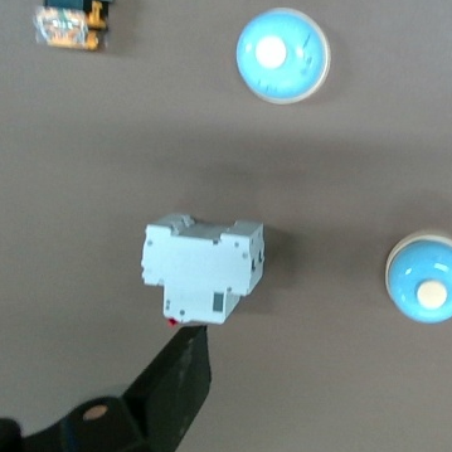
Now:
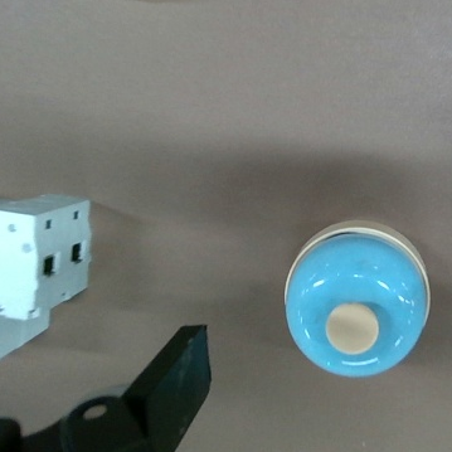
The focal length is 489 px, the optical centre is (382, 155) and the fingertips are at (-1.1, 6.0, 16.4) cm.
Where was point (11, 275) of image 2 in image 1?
[237, 271]
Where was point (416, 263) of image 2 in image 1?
out of view
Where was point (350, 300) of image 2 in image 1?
[429, 279]
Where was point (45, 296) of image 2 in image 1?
[252, 282]
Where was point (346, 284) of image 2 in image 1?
[426, 270]
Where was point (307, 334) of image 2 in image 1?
[403, 298]
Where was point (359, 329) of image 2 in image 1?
[435, 294]
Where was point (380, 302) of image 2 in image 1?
[446, 280]
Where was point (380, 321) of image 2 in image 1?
[446, 290]
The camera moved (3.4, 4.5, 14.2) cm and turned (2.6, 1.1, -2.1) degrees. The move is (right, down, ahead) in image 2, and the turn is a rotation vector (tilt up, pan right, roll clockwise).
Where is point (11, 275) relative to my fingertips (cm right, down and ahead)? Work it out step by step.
In image 1: (237, 271)
Lens distortion: small
Corrected for the turn = (237, 271) rotated by (-2.6, -1.1, 2.1) degrees = (220, 290)
Parallax in x = 220 − 11 = 209 px
Pixels from centre = 220 − 382 = -162 px
Depth = (focal length × move right − pixels from centre × move ahead) / parallax = (489 × 3.4 − (-162) × 14.2) / 209 = (1662.6 − (-2300.4)) / 209 = 3963 / 209 = 19.0 cm
Right of the camera ≈ -14.6 cm
Down from the camera ≈ 4.7 cm
Offset = (right, down, depth) − fingertips = (-14.6, 4.7, 19.0) − (-1.1, 6.0, 16.4) = (-13.5, -1.3, 2.6) cm
Between the fingers? no
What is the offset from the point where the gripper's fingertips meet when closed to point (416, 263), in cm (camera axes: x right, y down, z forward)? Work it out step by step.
In image 1: out of view, so can't triangulate
Estimated depth ≈ 20.7 cm
Right of the camera = (x − centre x) × depth / focal length = (416 − 382) × 20.7 / 489 = 1.4 cm
Down from the camera = (y − centre y) × depth / focal length = (263 − 155) × 20.7 / 489 = 4.6 cm
Offset = (right, down, depth) − fingertips = (1.4, 4.6, 20.7) − (-1.1, 6.0, 16.4) = (2.5, -1.4, 4.3) cm
Between the fingers? no
